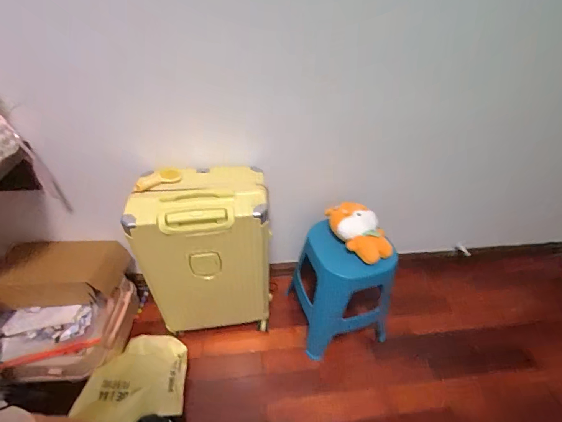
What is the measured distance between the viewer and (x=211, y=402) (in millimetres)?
1081

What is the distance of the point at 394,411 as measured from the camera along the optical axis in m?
1.072

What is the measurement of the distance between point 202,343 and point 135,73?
1044 mm

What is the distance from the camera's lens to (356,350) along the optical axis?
1.285 m

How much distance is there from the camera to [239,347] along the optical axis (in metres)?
1.232

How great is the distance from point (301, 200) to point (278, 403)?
2.607 ft

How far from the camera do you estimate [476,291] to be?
1.477 meters

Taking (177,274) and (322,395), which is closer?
(177,274)

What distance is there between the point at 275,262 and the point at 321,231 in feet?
1.518

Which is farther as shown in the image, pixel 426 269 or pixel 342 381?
pixel 426 269

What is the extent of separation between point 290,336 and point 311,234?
0.481 m

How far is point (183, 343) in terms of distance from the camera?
121.8 centimetres

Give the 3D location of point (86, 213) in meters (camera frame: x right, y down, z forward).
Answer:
(-0.740, 0.008, 1.096)

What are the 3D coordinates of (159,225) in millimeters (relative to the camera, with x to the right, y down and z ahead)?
(-347, 41, 826)

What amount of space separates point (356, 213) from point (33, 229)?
125.5 centimetres

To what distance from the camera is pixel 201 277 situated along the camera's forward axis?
100.2 cm

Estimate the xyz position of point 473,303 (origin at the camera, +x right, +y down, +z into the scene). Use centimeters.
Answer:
(97.3, 46.8, 145.8)

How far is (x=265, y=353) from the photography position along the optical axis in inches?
47.79

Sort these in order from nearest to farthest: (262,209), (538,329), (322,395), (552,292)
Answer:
1. (262,209)
2. (322,395)
3. (538,329)
4. (552,292)

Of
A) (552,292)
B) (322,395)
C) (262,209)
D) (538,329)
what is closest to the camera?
(262,209)

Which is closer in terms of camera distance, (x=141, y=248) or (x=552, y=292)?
(x=141, y=248)

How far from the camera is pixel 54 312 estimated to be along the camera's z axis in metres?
1.020

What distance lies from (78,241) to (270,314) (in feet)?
2.877
